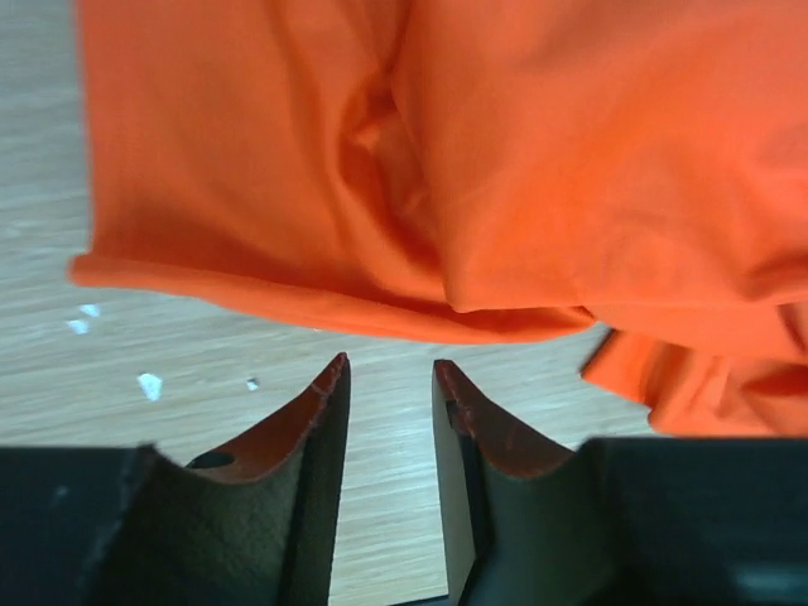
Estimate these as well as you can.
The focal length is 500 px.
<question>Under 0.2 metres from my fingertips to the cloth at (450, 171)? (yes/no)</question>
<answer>Yes.</answer>
